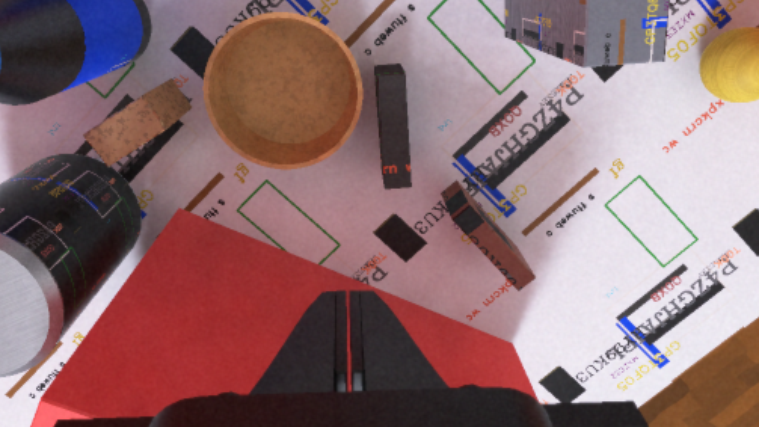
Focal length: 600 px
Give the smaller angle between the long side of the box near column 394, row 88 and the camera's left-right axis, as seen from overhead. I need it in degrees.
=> 86
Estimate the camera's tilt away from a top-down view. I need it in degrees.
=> 22
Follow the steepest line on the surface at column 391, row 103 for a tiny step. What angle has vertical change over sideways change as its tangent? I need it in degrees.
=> 0
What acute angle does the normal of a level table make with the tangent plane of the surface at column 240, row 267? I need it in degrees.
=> 0
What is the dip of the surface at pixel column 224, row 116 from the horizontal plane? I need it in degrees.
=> 82
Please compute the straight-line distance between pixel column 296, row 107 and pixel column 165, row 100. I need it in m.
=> 0.070
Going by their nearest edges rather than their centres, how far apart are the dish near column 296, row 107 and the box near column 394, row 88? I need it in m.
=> 0.008
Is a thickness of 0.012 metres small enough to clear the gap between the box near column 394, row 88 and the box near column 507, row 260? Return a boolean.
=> true
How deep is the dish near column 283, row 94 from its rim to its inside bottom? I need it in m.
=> 0.028
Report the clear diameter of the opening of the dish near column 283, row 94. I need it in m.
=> 0.076
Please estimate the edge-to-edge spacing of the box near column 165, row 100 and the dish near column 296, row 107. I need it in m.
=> 0.016
